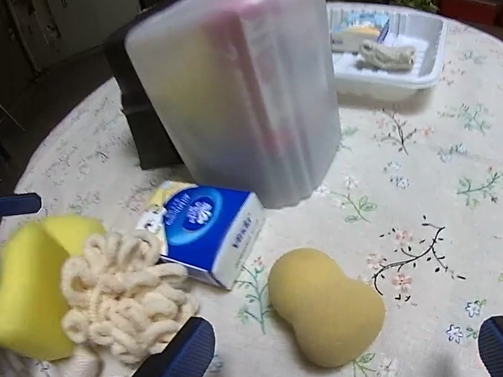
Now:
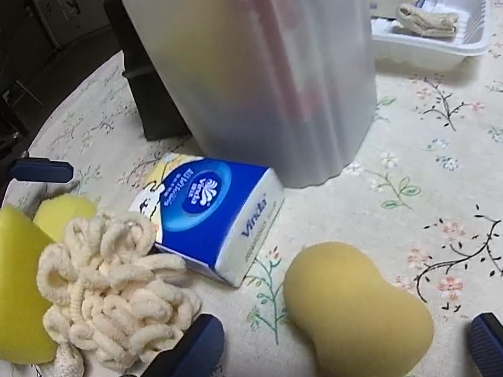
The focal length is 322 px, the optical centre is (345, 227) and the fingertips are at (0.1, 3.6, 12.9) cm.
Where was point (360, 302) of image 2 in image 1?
[329, 297]
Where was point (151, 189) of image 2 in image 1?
[154, 212]
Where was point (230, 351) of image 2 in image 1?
[225, 342]
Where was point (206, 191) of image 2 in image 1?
[202, 213]
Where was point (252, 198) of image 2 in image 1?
[239, 217]
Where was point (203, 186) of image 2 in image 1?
[199, 208]
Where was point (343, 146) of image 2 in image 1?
[312, 173]
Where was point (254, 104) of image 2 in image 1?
[239, 142]
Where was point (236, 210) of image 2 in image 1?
[226, 227]
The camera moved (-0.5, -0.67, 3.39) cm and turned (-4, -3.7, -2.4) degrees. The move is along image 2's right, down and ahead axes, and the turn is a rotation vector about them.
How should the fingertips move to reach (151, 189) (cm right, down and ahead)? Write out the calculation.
Match in image 1: (154, 212)
Lens distortion: significant, but it mostly cancels in the depth
With the camera's turn undone = (154, 212) rotated by (4, 3.7, 2.4) degrees = (181, 183)
Disparity in x = 181 − 151 = 30 px
Pixels from centre = 181 − 345 = -164 px
Depth = (focal length × move right − pixels from centre × move ahead) / disparity = (322 × (-0.5) − (-164) × 3.39) / 30 = (-161 − (-555.96)) / 30 = 394.96 / 30 = 13.2 cm
Right of the camera ≈ -9.2 cm
Down from the camera ≈ -1.8 cm
From the fingertips = (right, down, depth) − fingertips = (-9.2, -1.8, 13.2) − (0.1, 3.6, 12.9) = (-9.3, -5.4, 0.3) cm
Would the fingertips close on that exact spot? no
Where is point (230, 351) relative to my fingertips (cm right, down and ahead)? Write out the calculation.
Match in image 1: (225, 342)
Lens distortion: significant, but it mostly cancels in the depth
With the camera's turn undone = (225, 342) rotated by (4, 3.7, 2.4) degrees = (246, 311)
Disparity in y = 311 − 351 = -40 px
Pixels from centre = 311 − 227 = 84 px
Depth = (focal length × move down − pixels from centre × move ahead) / disparity = (322 × (-0.67) − 84 × 3.39) / (-40) = (-215.74 − 284.76) / (-40) = -500.5 / (-40) = 12.5 cm
Right of the camera ≈ -4.9 cm
Down from the camera ≈ 5.3 cm
From the fingertips = (right, down, depth) − fingertips = (-4.9, 5.3, 12.5) − (0.1, 3.6, 12.9) = (-5.0, 1.7, -0.4) cm
Would the fingertips close on that exact spot? no
